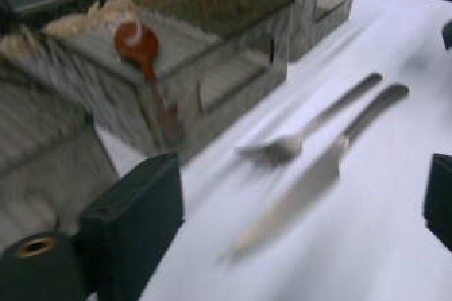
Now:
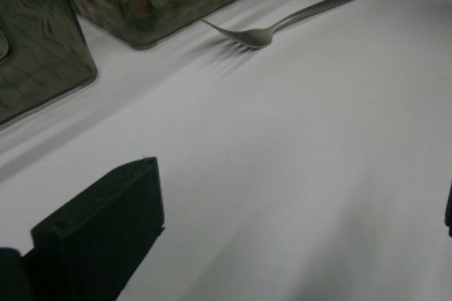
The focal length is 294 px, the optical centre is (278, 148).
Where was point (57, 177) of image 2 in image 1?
out of view
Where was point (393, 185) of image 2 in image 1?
out of view
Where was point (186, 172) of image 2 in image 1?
out of view
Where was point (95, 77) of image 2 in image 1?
hidden
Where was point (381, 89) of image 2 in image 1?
[418, 203]
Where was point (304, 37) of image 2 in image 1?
[333, 140]
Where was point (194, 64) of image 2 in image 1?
[227, 187]
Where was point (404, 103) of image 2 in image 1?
hidden
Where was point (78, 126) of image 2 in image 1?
hidden
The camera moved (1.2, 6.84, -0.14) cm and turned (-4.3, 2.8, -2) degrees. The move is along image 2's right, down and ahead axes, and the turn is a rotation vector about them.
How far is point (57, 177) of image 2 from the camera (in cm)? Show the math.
Match in image 1: out of view, so can't triangulate
Depth ≈ 13.9 cm
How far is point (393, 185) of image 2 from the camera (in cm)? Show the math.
Match in image 1: out of view, so can't triangulate
Depth ≈ 16.1 cm
